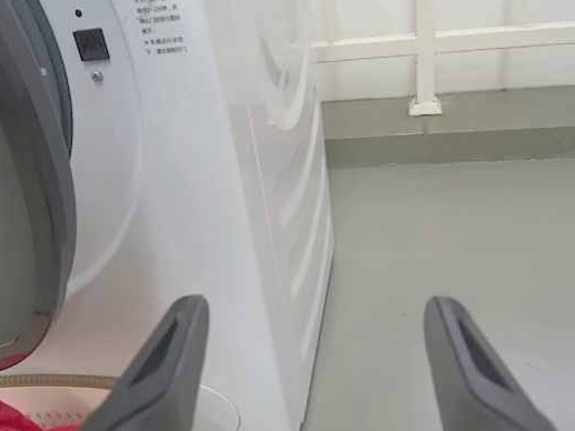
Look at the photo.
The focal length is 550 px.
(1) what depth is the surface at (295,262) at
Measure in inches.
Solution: 25.5 inches
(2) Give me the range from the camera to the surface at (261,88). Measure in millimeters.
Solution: 518 millimeters
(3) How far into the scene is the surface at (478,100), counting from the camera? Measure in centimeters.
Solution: 140.4 centimeters
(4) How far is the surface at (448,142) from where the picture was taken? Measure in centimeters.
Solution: 126.5 centimeters
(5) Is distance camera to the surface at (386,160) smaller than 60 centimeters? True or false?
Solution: false
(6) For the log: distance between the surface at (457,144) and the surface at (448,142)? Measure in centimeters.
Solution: 2.1 centimeters
